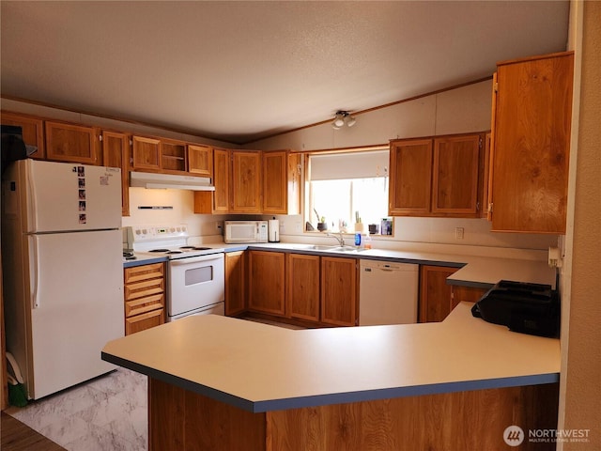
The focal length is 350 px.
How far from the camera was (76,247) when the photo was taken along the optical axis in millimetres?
2596

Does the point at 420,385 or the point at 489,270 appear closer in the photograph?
the point at 420,385

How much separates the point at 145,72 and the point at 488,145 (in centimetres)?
287

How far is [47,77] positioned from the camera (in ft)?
8.43

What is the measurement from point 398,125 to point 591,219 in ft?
9.86

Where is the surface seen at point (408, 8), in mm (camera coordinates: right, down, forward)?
(632, -1273, 2062)

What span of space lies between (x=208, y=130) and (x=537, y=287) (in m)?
3.73

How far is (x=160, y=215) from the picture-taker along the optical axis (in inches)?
157

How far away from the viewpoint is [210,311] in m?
3.89

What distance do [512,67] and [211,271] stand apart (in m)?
3.23

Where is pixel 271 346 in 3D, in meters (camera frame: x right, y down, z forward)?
(-0.10, 0.44, 1.27)

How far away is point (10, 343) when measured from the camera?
8.40ft

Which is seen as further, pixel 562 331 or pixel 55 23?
pixel 55 23

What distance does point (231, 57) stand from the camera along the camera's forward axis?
8.27 ft

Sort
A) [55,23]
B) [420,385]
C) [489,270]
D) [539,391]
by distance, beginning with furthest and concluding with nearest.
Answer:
[489,270]
[55,23]
[539,391]
[420,385]

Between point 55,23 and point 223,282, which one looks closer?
point 55,23

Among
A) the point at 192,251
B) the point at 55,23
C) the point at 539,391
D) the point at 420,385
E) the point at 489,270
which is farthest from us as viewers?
the point at 192,251

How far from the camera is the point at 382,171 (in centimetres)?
404

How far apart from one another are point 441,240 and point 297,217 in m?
1.84

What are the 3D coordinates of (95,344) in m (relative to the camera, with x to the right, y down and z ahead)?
(-1.61, 0.93, 2.75)

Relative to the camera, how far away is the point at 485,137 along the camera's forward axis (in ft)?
10.1

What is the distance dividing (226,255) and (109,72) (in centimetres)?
215

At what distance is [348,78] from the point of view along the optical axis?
9.96ft
